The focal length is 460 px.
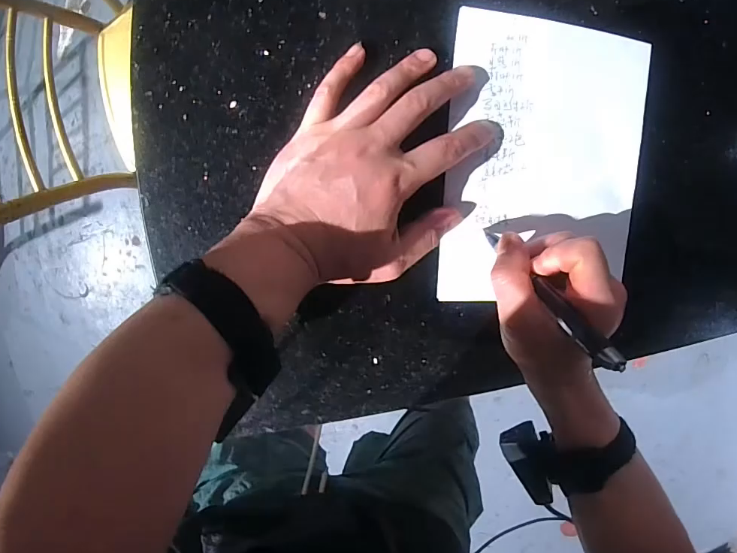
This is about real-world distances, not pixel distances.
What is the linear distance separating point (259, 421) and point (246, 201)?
16.5 centimetres

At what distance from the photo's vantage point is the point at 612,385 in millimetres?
1273

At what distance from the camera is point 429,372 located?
1.121 ft

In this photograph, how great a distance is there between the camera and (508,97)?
0.970ft

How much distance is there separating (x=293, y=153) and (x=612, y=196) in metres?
0.231

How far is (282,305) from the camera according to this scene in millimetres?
252

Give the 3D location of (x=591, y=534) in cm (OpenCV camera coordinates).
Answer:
(16.5, 20.4, 29.0)

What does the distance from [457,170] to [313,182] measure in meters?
0.101

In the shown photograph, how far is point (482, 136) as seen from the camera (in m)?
0.287

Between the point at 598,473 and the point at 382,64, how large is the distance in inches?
12.87

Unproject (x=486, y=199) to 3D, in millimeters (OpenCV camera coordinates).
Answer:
(81, -54, 312)

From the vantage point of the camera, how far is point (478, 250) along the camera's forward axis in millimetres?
319

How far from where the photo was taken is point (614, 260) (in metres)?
0.322

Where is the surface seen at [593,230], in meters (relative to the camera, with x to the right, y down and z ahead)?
(0.166, -0.037, 0.316)

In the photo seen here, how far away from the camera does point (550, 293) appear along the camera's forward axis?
0.866 ft

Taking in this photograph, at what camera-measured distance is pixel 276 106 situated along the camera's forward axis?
29.7 cm

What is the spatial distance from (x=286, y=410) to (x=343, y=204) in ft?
0.561
